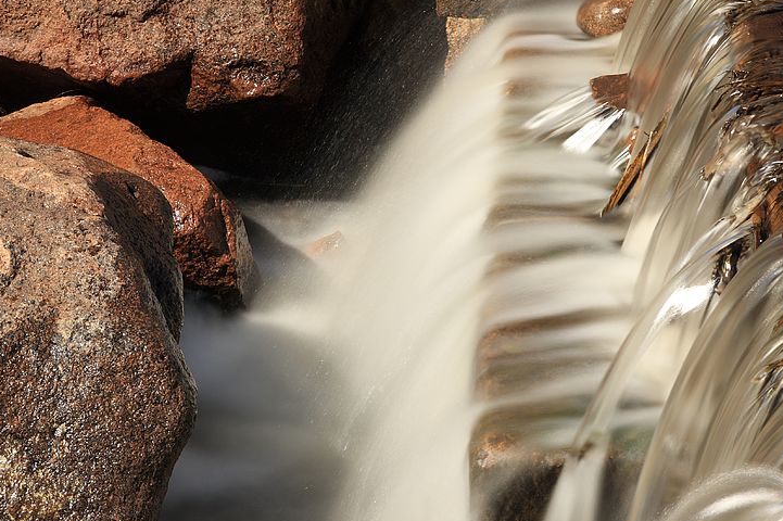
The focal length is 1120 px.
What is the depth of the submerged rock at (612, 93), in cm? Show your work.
Opposite edges: (590, 89), (629, 89)
Real size ≈ 17.9 cm
Size in the image = 629 - 590 = 39 px
Depth = focal length × real size / size in the image = 1120 × 17.9 / 39 = 514.1 cm
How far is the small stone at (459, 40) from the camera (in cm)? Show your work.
Opposite edges: (485, 19), (444, 69)
Real size ≈ 35.8 cm
Size in the image = √((485 - 444)² + (69 - 19)²) = 65 px
Depth = focal length × real size / size in the image = 1120 × 35.8 / 65 = 616.9 cm
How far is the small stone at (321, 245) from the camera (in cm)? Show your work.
Opposite edges: (305, 253), (342, 235)
Real size ≈ 20.8 cm
Size in the image = √((342 - 305)² + (253 - 235)²) = 41 px
Depth = focal length × real size / size in the image = 1120 × 20.8 / 41 = 568.2 cm
